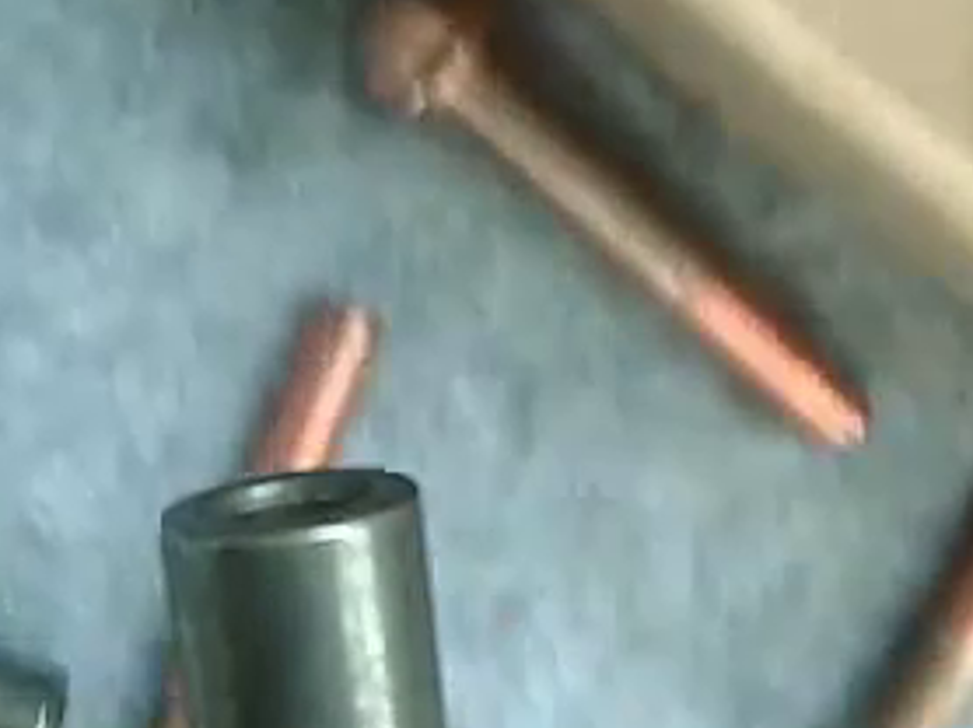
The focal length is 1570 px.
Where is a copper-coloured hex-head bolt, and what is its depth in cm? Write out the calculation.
Pixel: (428, 64)
Opposite edges: (376, 12), (827, 360)
Size in pixels = sqrt((827 - 376)**2 + (360 - 12)**2) = 570 px
Real size ~ 6.6 cm
Depth = focal length * real size / size in pixels = 1570 * 6.6 / 570 = 18.2 cm
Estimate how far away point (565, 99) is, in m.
0.18
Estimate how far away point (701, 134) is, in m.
0.18
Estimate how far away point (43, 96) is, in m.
0.18
